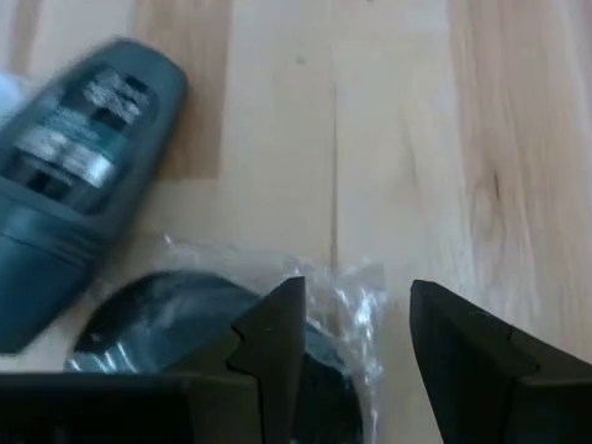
Which is nearer to us in this shot, the deodorant located at [48, 185] or the spot at [287, 53]?
A) the spot at [287, 53]
B) the deodorant located at [48, 185]
B
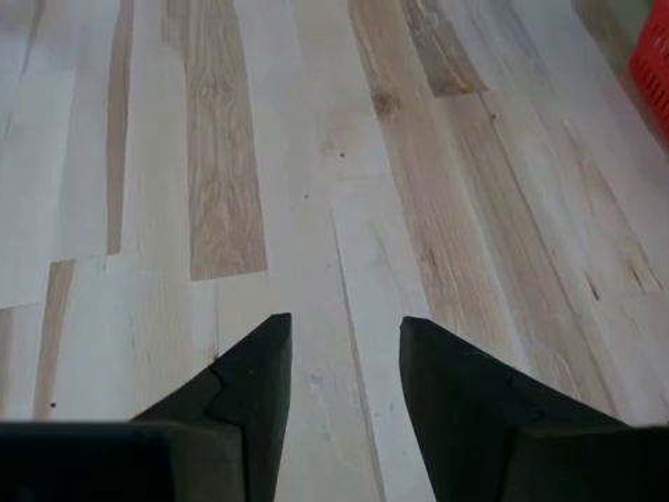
Which is nearer to us in this shot, the spot at [595, 354] or the wooden table located at [206, 168]?
A) the wooden table located at [206, 168]
B) the spot at [595, 354]
B
